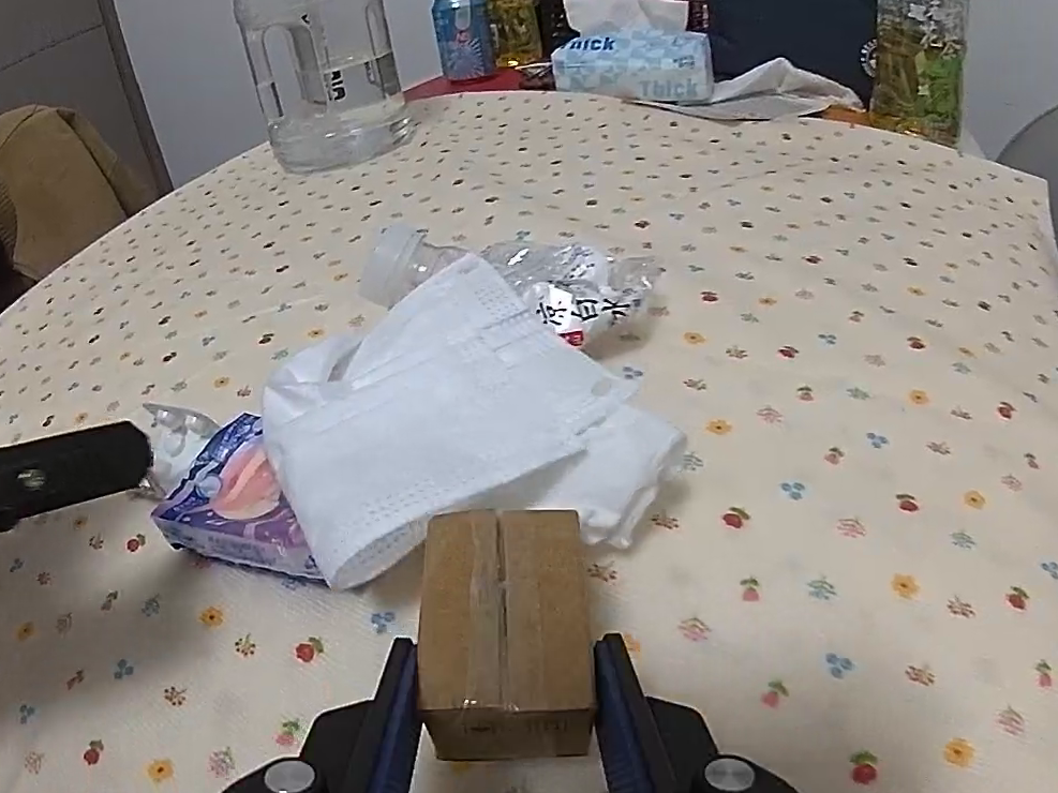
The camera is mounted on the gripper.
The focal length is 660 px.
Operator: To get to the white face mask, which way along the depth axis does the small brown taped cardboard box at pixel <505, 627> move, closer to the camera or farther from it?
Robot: Farther
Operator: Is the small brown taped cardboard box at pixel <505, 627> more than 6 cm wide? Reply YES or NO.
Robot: NO
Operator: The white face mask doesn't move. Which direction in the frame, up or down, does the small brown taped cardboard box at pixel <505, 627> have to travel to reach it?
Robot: Up
